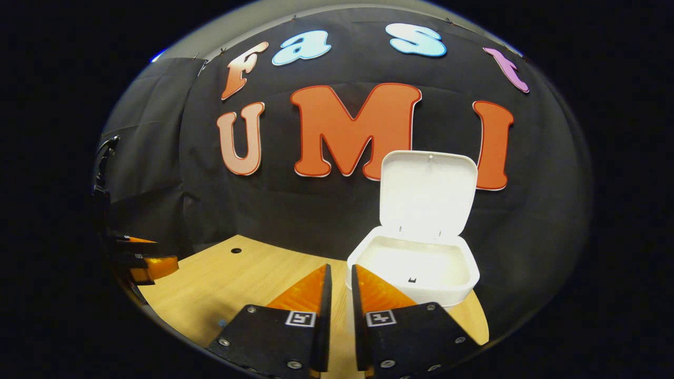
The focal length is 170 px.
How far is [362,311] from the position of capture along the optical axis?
0.245 feet

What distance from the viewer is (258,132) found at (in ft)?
1.468

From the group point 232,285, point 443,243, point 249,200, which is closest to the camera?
point 443,243

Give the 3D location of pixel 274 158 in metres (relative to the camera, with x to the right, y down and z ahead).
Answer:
(-0.187, -0.121, 0.466)

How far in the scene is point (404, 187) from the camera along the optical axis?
0.297 meters

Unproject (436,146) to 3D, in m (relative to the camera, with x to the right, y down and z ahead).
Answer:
(0.236, -0.131, 0.342)

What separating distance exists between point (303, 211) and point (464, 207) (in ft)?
1.415

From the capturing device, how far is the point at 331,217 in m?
0.490

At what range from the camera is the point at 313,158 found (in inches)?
16.99

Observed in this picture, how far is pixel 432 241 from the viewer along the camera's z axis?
0.274 metres

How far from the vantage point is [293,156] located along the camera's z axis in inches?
17.62

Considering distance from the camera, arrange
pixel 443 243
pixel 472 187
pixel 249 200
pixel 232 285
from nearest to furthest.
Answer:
pixel 472 187
pixel 443 243
pixel 232 285
pixel 249 200

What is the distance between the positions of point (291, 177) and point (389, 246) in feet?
1.096

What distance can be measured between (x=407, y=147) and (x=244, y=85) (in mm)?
603

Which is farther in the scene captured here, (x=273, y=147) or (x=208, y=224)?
(x=208, y=224)

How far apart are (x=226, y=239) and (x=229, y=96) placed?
0.704 m

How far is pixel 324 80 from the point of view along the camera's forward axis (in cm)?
34.9

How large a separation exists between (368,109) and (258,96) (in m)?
0.351

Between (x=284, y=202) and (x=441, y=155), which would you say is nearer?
(x=441, y=155)

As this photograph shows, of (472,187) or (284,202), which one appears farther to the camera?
(284,202)

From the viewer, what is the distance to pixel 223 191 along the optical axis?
0.588 m

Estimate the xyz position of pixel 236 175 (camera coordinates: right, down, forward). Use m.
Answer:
(-0.373, -0.077, 0.538)

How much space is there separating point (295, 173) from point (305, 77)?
0.322 m
